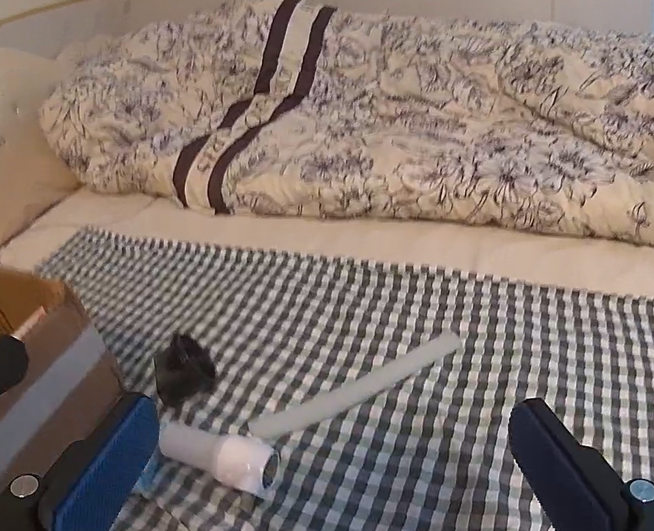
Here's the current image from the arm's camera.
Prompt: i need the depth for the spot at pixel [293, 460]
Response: 313 mm, roughly.

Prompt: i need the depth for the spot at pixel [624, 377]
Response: 313 mm, roughly.

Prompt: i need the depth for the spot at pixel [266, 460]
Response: 289 mm, roughly.

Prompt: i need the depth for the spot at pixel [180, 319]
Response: 482 mm, roughly.

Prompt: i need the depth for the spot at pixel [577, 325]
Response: 374 mm, roughly.

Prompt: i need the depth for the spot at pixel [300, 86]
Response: 866 mm, roughly.

